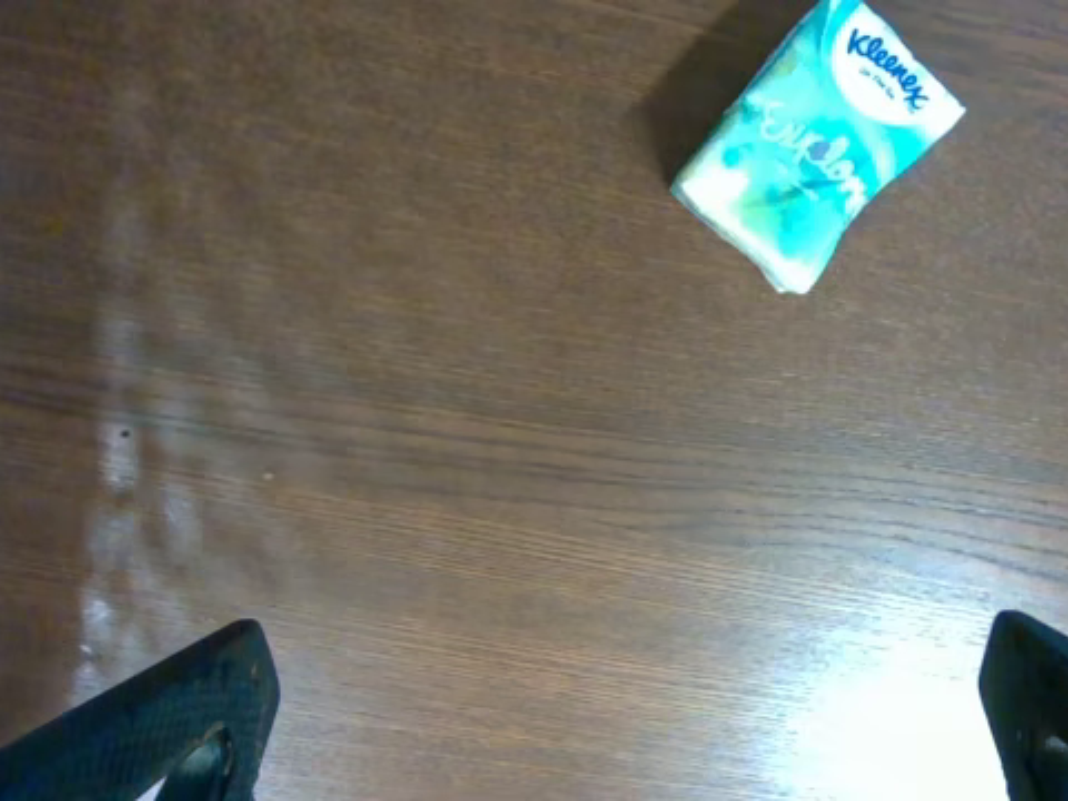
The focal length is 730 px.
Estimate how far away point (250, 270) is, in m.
0.242
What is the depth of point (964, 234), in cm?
24.7
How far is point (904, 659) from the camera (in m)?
0.286
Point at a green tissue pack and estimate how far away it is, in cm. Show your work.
Position in the image: (815, 136)
Edges: (728, 241), (902, 44)
Span in pixels = √((902 − 728)² + (241 − 44)²) = 263 px
True span ≈ 7.4 cm
Distance from the camera = focal length × true span / span in pixels = 730 × 7.4 / 263 = 20.5 cm
